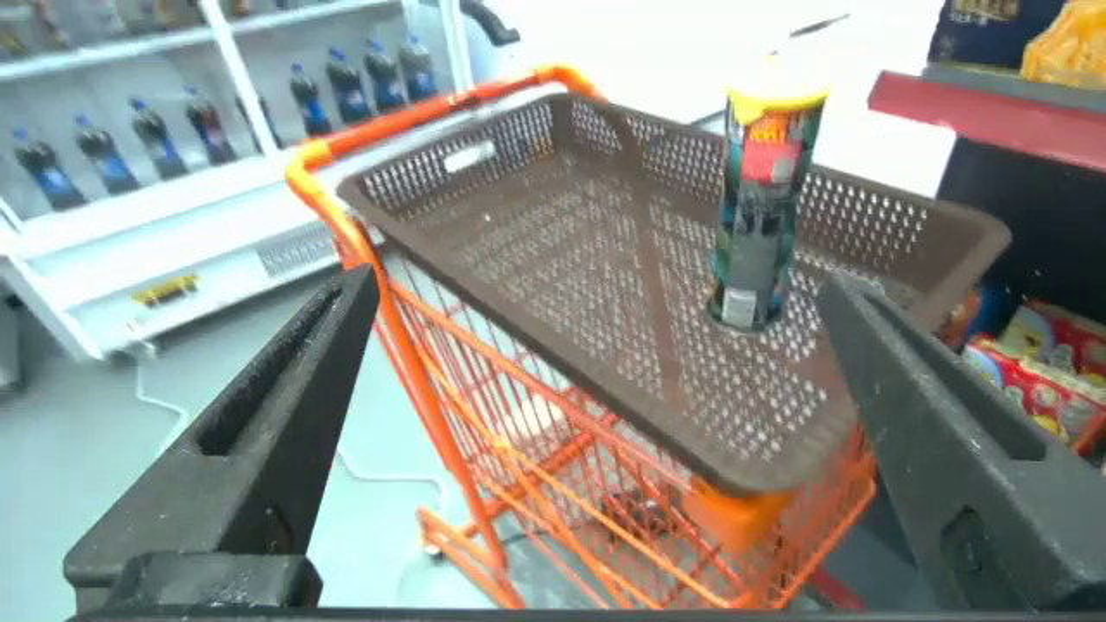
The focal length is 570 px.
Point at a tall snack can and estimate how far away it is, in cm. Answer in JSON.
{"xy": [773, 106], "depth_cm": 37.2}
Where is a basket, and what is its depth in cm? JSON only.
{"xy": [600, 391], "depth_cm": 36.1}
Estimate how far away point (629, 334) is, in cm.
51.8
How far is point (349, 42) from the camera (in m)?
1.671
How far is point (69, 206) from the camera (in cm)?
153.7
